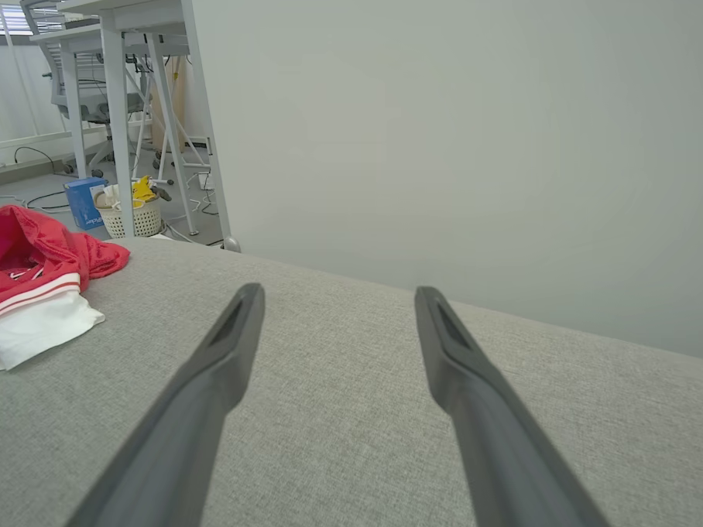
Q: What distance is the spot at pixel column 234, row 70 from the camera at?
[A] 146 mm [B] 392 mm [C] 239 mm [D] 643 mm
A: [D] 643 mm
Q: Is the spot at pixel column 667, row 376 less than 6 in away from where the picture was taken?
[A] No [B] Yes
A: [A] No
